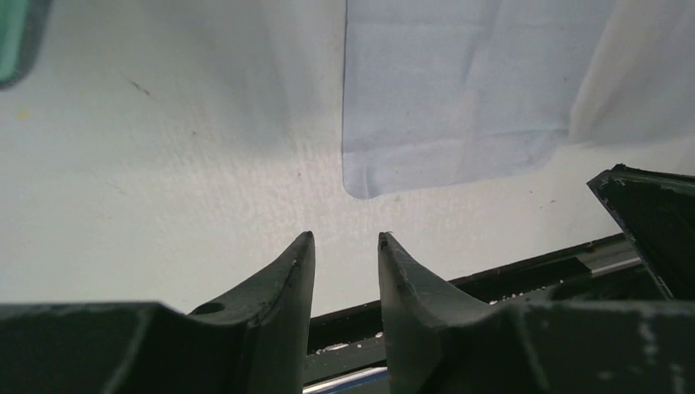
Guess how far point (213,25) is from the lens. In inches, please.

5.1

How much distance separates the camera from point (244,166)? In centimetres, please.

16.6

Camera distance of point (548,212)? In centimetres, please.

24.8

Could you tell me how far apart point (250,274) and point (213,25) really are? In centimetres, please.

13.4

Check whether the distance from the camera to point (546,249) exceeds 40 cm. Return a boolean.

False

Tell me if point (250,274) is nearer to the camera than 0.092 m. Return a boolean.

False

